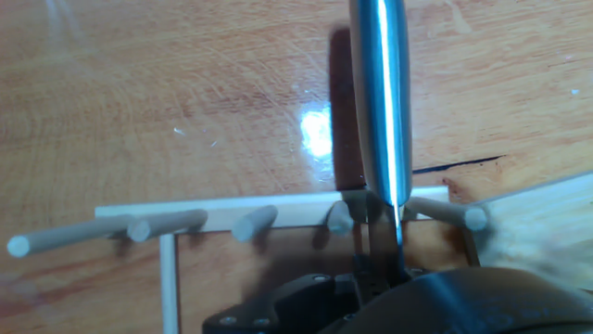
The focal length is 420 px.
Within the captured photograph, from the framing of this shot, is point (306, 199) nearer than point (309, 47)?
Yes

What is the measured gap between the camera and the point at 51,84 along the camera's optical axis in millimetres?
279

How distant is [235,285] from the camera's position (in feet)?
0.88

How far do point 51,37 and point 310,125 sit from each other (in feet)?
0.60

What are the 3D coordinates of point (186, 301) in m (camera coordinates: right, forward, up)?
(-0.074, 0.268, -0.085)

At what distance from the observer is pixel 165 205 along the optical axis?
27.0 centimetres

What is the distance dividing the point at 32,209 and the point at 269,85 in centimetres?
17.5

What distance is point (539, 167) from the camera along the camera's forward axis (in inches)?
10.41

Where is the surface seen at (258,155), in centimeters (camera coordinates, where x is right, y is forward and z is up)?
(-2.8, 27.2, 0.9)

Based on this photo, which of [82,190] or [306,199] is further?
[82,190]

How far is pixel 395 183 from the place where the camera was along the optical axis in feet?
0.55

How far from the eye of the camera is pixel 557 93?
266mm

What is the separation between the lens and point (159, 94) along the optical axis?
276 mm

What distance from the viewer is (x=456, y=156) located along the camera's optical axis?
26.7 cm

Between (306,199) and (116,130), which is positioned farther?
(116,130)

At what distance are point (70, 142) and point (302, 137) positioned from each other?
15.2 cm

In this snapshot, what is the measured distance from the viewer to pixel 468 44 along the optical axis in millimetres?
270

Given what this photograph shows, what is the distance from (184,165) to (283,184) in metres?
0.07

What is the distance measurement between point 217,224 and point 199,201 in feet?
0.07

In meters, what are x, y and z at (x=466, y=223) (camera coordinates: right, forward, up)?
(0.060, 0.155, -0.020)
